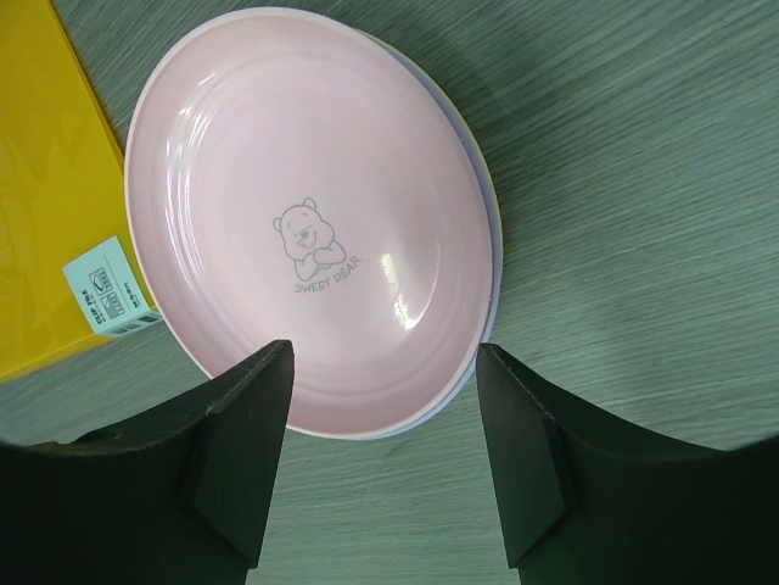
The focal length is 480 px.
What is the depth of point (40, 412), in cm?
46.0
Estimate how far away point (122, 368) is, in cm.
38.0
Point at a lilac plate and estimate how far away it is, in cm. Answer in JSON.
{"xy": [492, 263], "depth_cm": 18.4}
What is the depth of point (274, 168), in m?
0.23
